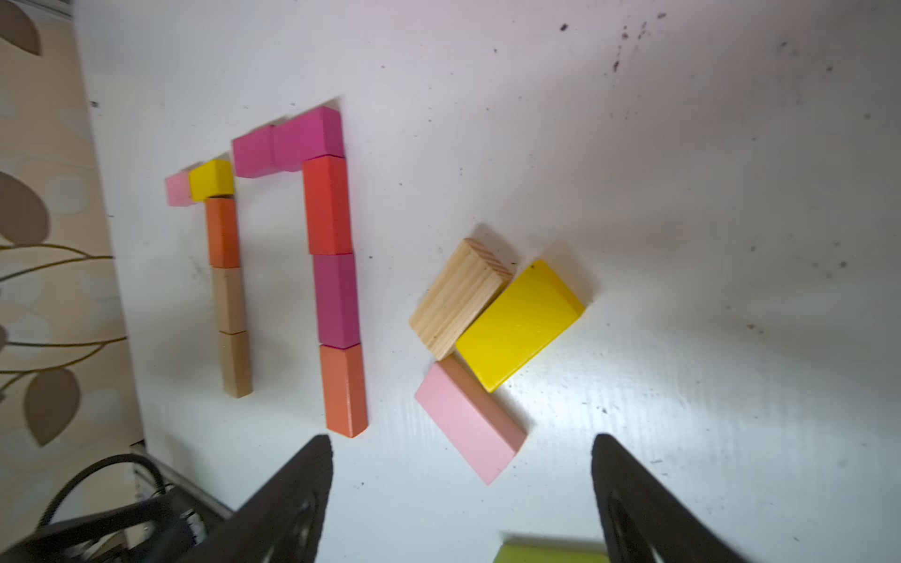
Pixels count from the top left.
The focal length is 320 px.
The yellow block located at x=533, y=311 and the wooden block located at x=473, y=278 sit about 33 mm from each other.
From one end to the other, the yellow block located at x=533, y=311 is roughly 61 mm.
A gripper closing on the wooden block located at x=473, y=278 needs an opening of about 29 mm.
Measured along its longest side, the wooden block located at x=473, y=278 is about 60 mm.
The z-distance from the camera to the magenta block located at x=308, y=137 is 210 mm.
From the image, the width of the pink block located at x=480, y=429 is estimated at 32 mm.
